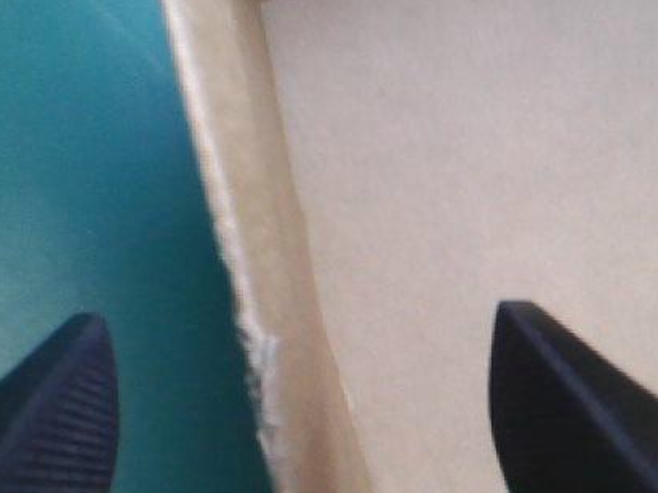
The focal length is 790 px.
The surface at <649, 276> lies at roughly 22 cm from the camera.
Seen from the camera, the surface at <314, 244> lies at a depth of 22 cm.
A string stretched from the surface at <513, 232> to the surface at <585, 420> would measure 13 cm.
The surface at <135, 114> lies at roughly 21 cm from the camera.
